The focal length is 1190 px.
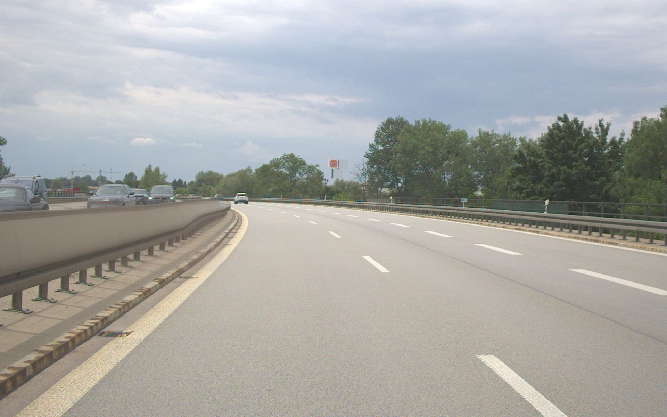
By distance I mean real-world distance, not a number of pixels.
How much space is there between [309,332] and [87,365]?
2992 millimetres

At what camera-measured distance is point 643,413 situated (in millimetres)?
8023

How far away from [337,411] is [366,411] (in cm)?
20

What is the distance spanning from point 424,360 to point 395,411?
2.50m

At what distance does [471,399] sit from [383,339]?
3670 millimetres

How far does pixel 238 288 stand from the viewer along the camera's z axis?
18.3m

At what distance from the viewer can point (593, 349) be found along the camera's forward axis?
11.3m

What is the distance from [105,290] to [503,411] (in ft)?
28.7

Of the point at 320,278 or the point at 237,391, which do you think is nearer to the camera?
the point at 237,391

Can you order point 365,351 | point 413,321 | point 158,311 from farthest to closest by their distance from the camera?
point 158,311, point 413,321, point 365,351

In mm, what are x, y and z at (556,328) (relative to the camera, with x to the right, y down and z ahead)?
(2467, 1357, 13049)

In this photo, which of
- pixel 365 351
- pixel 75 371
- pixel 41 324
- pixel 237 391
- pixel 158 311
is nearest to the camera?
pixel 237 391

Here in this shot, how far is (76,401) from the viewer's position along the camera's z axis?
8456 mm

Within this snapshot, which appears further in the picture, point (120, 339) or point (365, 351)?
point (120, 339)

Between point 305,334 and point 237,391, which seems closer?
point 237,391

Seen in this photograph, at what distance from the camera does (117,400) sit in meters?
8.48

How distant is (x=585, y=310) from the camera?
49.4ft

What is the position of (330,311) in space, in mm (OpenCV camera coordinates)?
(-11, 1328, 14849)

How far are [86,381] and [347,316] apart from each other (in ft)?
17.7

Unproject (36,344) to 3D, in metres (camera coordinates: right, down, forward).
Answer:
(-2.59, 1.23, 10.46)

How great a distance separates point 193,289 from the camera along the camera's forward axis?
59.8ft

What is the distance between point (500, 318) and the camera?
46.2ft

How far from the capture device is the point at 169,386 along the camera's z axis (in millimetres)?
9096
